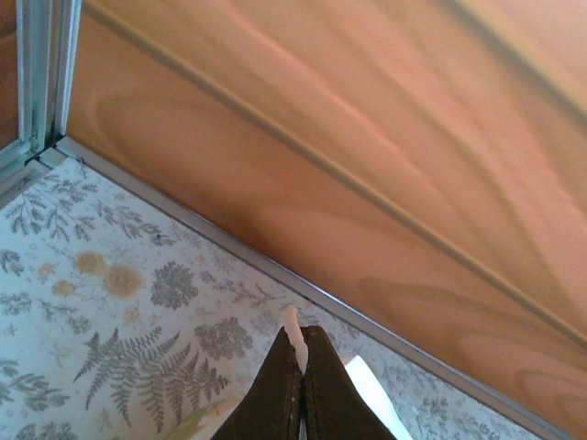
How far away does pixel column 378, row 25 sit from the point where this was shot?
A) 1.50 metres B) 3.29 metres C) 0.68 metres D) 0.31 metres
D) 0.31 metres
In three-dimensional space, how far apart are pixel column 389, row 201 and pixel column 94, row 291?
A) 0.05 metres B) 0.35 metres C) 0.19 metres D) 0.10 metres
B) 0.35 metres
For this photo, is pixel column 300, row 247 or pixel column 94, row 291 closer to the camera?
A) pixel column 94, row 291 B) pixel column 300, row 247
A) pixel column 94, row 291
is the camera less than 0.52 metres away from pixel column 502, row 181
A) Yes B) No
A) Yes
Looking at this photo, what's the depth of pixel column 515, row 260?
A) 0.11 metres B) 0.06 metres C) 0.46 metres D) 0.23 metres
C) 0.46 metres
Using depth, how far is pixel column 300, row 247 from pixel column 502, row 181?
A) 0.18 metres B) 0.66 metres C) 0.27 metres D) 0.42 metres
C) 0.27 metres
